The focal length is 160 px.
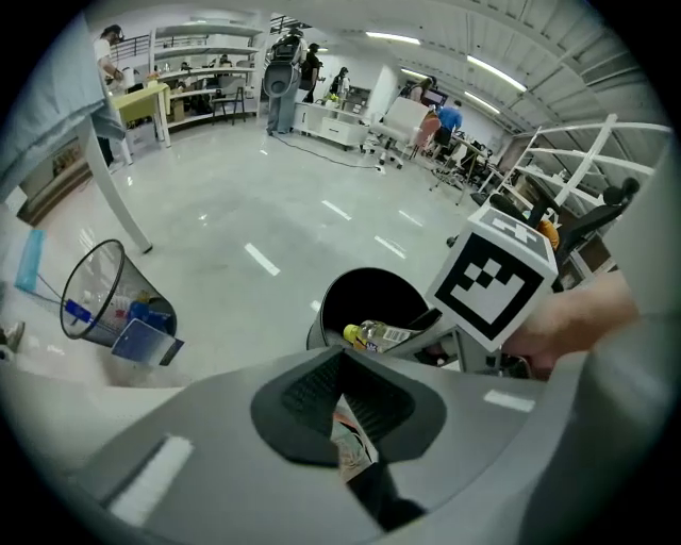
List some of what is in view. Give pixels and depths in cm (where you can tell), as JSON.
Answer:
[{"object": "bottle", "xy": [384, 335], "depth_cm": 20.3}, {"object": "small printed wrapper", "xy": [351, 439]}, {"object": "bin", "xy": [366, 300], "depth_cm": 38.8}]

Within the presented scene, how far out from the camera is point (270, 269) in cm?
54.9

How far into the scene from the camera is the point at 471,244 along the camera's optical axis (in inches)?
3.27

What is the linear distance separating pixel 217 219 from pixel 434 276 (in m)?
1.09

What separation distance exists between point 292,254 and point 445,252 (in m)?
0.91

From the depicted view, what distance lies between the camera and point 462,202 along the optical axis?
6.024 feet

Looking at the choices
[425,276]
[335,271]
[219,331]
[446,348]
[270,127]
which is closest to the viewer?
[446,348]

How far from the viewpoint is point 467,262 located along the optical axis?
86mm

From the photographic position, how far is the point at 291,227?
27.39 inches

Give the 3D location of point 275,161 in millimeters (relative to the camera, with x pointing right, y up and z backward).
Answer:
(-504, 857, -1090)

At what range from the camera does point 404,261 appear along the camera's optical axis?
0.75 m

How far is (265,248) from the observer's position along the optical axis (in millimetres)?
596

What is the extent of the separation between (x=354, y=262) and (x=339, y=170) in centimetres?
96.7

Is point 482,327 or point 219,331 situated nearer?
point 482,327

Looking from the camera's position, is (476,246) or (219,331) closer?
(476,246)

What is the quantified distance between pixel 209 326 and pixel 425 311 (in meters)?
0.57

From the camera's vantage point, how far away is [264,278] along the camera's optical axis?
0.52 m

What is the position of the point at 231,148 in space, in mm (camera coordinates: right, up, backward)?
(-1016, 1146, -1143)
